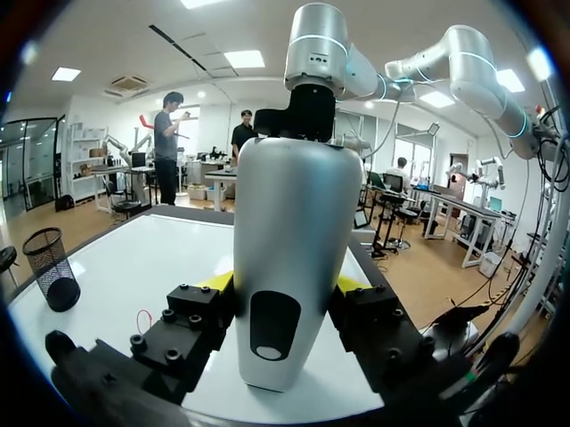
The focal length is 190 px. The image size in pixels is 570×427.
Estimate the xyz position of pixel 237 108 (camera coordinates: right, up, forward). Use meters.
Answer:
(-1.325, 2.762, 4.633)

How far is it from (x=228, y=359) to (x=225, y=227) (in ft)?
1.183

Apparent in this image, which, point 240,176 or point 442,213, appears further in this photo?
point 442,213

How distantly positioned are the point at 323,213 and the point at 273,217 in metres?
0.019

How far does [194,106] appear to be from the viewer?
459.3cm

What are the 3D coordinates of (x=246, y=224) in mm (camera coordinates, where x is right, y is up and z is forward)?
(-16, -7, 77)

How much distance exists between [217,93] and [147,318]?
5059mm

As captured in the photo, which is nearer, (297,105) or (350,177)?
(350,177)

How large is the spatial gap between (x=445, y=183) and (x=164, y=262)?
691.3 centimetres

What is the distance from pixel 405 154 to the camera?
187.28 inches

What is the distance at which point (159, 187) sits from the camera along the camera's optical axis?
1846 millimetres

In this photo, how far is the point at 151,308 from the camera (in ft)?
0.555

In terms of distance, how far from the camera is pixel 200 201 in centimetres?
354.0

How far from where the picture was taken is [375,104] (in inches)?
144.23

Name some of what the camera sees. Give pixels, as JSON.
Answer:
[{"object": "mesh cup", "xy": [52, 266]}]

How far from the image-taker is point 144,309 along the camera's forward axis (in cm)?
16.3

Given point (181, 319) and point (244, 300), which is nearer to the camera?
point (181, 319)

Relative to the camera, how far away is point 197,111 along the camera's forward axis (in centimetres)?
464.0
